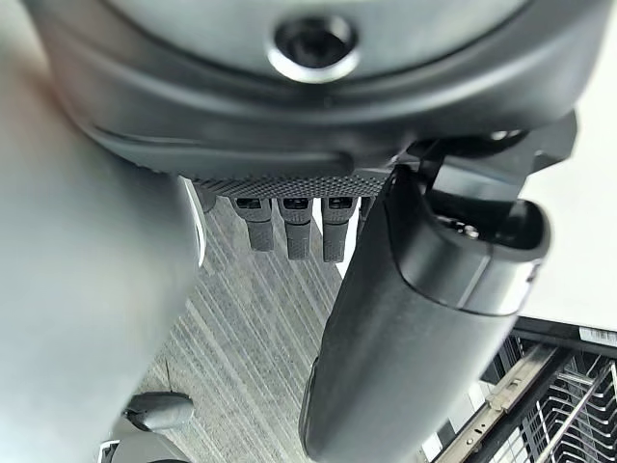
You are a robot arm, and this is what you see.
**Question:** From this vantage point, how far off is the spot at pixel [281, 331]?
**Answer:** I'd say 70.1cm.

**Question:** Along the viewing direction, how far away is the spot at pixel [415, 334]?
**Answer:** That's 6.0cm.

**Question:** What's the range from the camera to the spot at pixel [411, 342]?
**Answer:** Close to 6.1cm.

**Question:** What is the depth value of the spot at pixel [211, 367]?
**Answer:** Roughly 64.0cm from the viewpoint.

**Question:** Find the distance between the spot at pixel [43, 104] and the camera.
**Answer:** Somewhere near 6.1cm.

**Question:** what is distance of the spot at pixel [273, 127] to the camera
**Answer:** Depth: 5.2cm.

